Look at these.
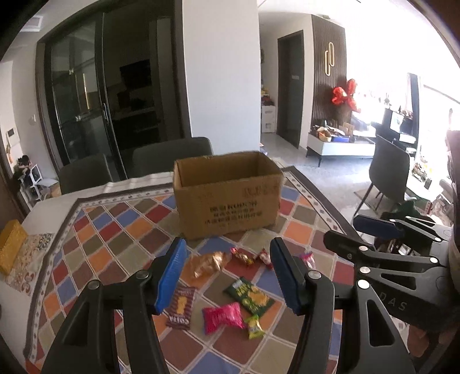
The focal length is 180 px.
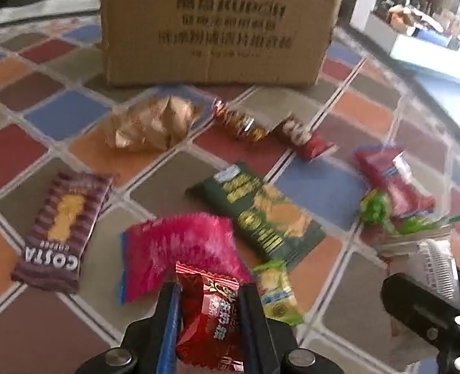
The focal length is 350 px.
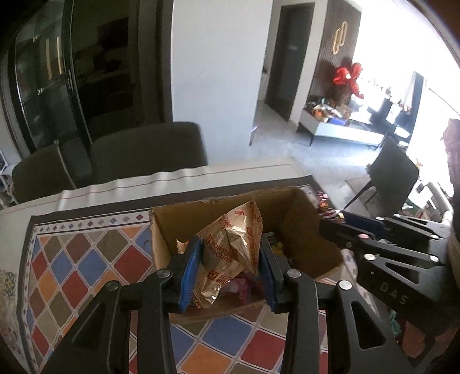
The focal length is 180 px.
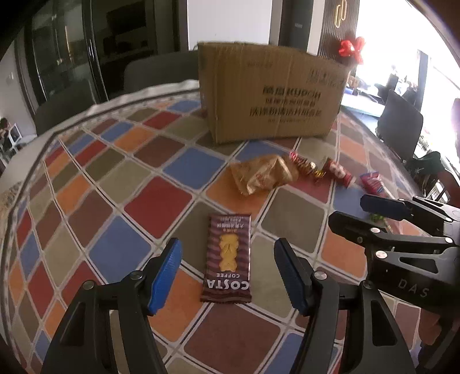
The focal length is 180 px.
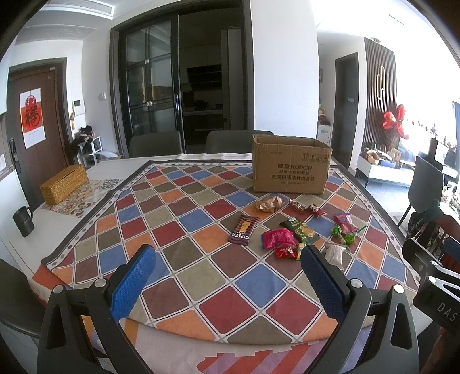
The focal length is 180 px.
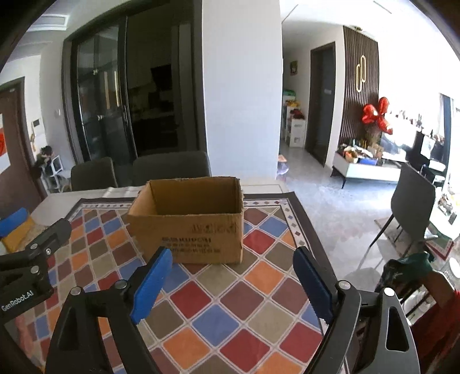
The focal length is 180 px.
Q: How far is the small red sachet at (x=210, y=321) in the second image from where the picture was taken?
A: Approximately 10.6 cm.
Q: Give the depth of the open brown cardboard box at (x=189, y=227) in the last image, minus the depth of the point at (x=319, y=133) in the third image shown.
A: -160.9 cm.
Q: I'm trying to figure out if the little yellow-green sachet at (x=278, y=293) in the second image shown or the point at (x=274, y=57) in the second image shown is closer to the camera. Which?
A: The little yellow-green sachet at (x=278, y=293) in the second image shown.
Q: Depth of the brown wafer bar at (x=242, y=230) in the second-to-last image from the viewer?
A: Approximately 38.2 cm.
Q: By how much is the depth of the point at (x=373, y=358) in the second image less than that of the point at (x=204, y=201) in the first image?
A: 17.8 cm.
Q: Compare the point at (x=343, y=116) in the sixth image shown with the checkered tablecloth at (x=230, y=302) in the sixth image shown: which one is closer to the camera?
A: The checkered tablecloth at (x=230, y=302) in the sixth image shown.
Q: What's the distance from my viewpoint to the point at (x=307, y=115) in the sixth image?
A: Approximately 297.2 cm.
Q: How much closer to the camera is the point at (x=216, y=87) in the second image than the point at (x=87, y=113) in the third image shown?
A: 175.5 cm.
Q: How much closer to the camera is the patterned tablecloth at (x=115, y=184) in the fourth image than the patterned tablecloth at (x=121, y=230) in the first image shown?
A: 22.7 cm.
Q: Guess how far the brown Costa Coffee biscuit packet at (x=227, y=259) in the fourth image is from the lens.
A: Approximately 15.7 cm.
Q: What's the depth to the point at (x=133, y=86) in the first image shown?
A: Approximately 245.2 cm.
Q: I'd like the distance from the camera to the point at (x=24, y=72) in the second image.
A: Approximately 33.8 cm.
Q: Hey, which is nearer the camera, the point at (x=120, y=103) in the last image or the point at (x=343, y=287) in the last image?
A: The point at (x=343, y=287) in the last image.
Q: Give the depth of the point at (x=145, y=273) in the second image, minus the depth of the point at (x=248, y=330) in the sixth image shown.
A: -8.5 cm.
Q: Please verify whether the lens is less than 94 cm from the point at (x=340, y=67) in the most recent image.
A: No.
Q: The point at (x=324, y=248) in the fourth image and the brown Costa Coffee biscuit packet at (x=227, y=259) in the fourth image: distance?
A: Approximately 11.0 cm.
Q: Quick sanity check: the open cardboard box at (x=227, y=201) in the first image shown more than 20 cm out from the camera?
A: Yes.
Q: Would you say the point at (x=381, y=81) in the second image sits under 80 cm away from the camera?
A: Yes.
